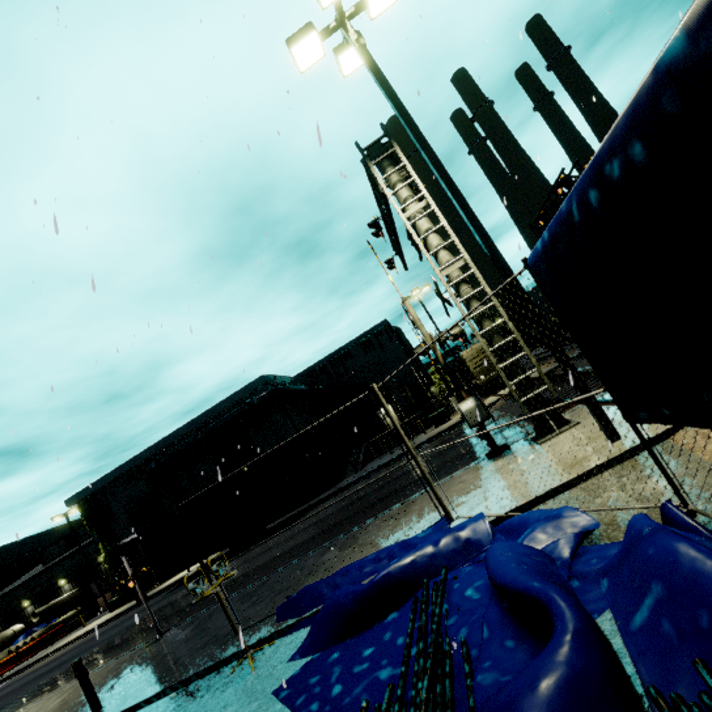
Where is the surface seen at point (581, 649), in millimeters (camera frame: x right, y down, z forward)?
(1460, 1906, 2580)

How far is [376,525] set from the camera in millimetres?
11276

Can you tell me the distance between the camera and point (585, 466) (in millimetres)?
6868

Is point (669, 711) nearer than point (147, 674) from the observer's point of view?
Yes

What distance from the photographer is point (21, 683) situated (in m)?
24.5

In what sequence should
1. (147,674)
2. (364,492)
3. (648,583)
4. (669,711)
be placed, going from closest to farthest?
(669,711)
(648,583)
(147,674)
(364,492)

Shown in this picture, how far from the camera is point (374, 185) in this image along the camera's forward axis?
40.6ft

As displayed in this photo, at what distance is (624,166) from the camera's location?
2290 millimetres

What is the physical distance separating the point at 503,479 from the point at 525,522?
3.02m

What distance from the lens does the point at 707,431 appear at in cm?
585

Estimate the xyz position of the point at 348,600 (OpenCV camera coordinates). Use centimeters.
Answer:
(-11, 360, 594)

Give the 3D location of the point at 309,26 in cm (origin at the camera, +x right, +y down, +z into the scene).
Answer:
(-92, -648, 874)

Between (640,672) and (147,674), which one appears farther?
(147,674)

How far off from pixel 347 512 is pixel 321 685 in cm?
1364

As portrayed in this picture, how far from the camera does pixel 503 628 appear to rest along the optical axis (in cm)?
381

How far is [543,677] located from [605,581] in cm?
183

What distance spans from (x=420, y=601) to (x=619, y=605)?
104 inches

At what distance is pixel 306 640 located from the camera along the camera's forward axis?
6233 millimetres

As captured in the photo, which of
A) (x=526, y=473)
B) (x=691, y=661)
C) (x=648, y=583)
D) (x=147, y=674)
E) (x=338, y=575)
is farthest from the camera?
(x=147, y=674)

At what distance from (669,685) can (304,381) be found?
4119cm

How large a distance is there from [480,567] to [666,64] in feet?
18.3

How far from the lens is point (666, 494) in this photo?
495 centimetres

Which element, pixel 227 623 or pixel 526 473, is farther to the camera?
pixel 227 623
